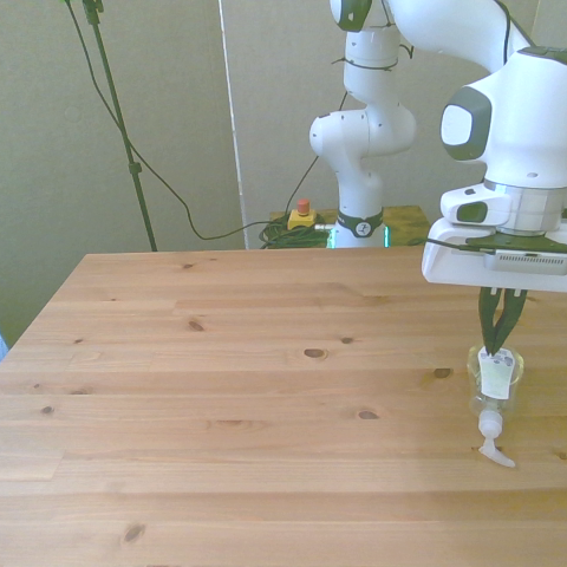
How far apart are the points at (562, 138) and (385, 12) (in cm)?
46.2
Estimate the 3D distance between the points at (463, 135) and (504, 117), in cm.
5.7
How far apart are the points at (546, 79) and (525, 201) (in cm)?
11.6
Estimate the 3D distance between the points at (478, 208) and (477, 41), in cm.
29.3
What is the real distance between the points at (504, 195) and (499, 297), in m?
0.131
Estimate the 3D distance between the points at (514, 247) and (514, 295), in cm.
6.3
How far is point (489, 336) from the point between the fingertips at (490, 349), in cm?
2.8
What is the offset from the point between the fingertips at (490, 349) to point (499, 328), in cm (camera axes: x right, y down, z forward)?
0.1, -2.8, -2.2
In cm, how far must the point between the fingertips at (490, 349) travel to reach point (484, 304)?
7.2
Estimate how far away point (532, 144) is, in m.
0.466
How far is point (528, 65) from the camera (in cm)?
45.6
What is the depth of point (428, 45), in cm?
67.0
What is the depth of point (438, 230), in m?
0.533
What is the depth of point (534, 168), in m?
0.475
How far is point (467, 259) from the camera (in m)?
0.546
